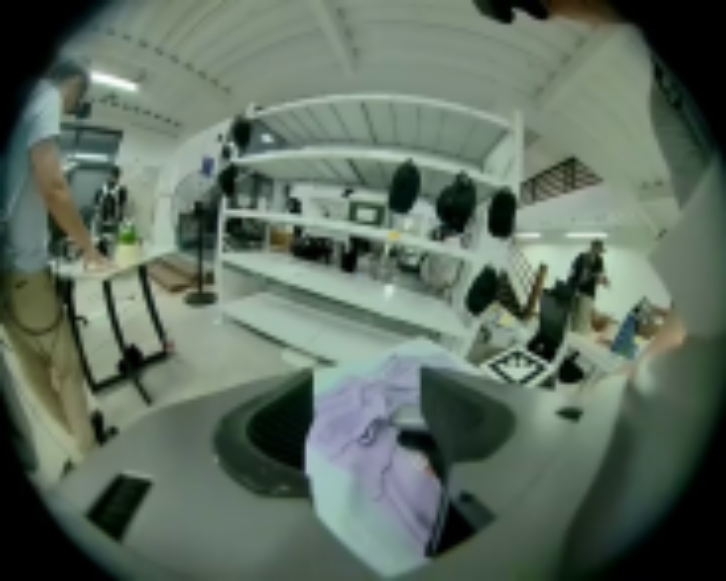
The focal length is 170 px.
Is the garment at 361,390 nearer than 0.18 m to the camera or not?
Nope.

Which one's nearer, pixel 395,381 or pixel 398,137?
Pixel 395,381, by the look of it.

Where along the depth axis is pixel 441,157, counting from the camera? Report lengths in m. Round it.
Looks like 1.15 m.

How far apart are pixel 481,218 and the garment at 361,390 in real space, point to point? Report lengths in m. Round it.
Straight line: 1.41 m.

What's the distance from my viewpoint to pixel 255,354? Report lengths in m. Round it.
It's roughly 1.12 m from the lens.

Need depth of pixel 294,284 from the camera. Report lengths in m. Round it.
1.04 m, roughly.

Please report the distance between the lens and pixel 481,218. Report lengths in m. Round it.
Roughly 1.10 m.

